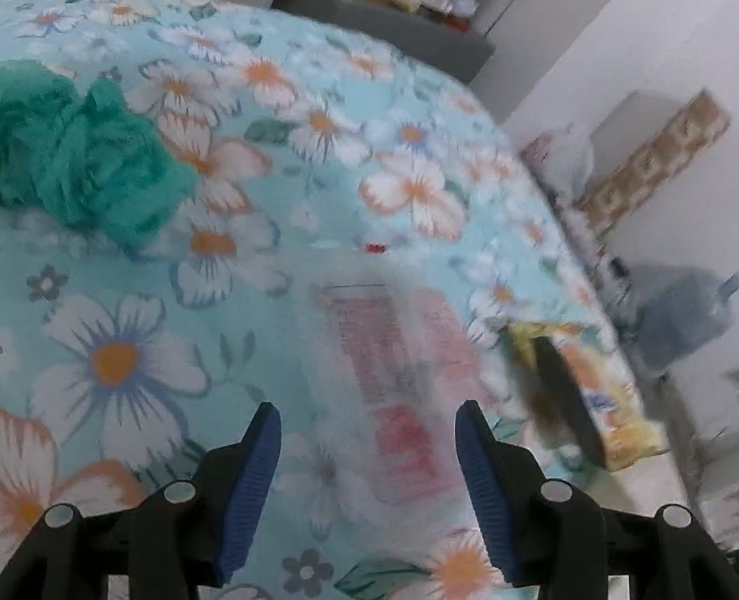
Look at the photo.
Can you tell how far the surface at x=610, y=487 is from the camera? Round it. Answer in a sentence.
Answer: The scene depth at the surface at x=610, y=487 is 21 cm.
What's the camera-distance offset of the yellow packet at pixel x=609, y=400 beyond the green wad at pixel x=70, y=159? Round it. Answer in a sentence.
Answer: In this image, the yellow packet at pixel x=609, y=400 is behind the green wad at pixel x=70, y=159 by roughly 9 cm.
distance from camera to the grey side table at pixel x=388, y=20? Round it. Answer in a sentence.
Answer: From where the picture was taken, the grey side table at pixel x=388, y=20 is about 79 cm away.
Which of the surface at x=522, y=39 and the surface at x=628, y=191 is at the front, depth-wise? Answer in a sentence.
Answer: Between the surface at x=522, y=39 and the surface at x=628, y=191, the one that comes first in depth is the surface at x=522, y=39.
